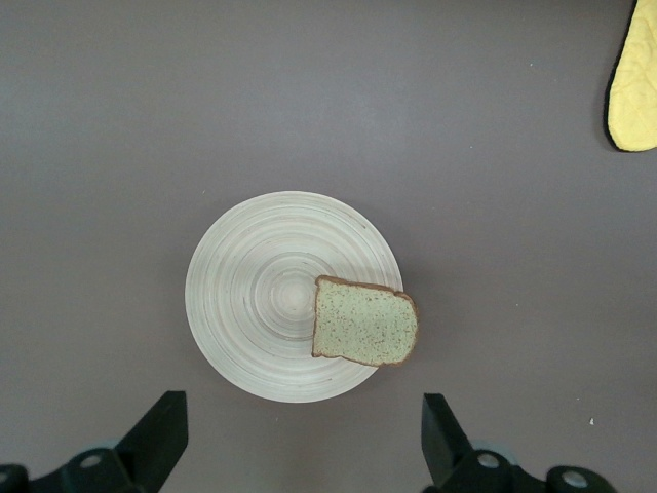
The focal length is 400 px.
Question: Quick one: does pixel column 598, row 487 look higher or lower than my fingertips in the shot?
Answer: Pixel column 598, row 487 is lower in the shot.

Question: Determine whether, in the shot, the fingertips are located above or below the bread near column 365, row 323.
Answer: The fingertips appear below the bread near column 365, row 323 in the shot.

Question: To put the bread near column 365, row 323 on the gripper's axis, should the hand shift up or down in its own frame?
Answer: Move the gripper down.

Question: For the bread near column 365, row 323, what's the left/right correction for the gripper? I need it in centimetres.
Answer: Something like 5.5 centimetres right.

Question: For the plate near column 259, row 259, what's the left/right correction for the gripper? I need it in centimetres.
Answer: Something like 9.1 centimetres left.

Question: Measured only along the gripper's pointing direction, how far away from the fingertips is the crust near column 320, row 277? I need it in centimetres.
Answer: Roughly 38.6 centimetres ahead of the tips.

